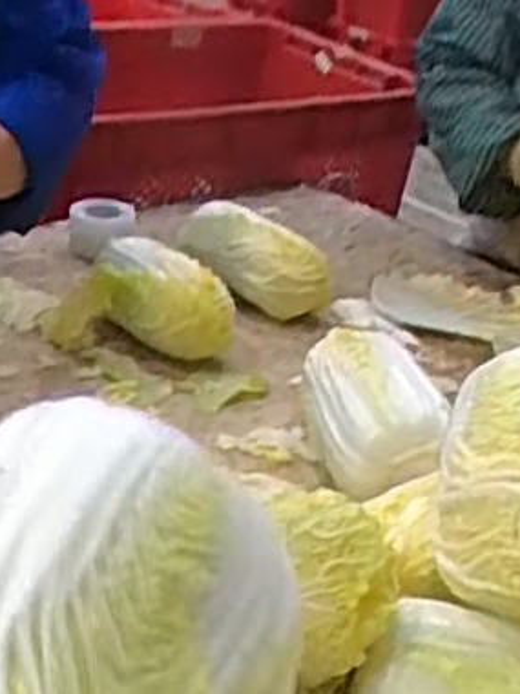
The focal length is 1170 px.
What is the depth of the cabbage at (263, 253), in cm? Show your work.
Endpoints: (191, 212), (327, 302)
Physical span ≈ 16.3 cm
Span in the image = sqrt((327 - 191)^2 + (302 - 212)^2) = 163 px
Depth = focal length * physical span / span in the image = 1170 * 16.3 / 163 = 117.0 cm
